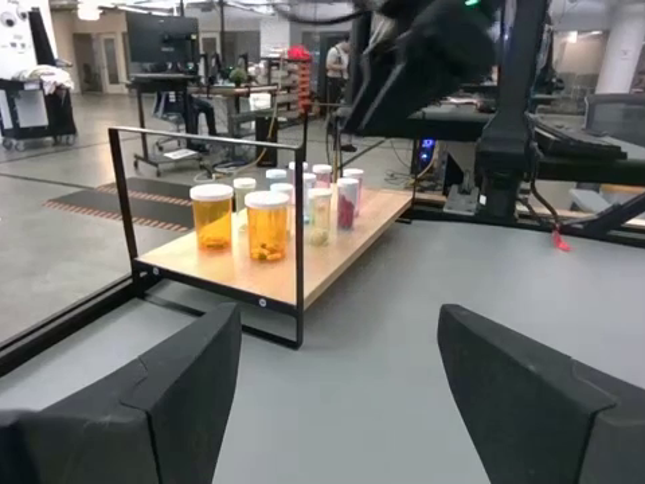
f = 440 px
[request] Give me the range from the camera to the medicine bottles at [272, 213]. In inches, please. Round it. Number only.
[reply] 17
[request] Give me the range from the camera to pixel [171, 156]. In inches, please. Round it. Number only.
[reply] 135
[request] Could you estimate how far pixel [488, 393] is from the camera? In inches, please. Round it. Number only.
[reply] 3
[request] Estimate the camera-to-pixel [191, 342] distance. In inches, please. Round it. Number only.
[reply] 3
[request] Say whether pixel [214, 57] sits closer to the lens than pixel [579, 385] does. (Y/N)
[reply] N
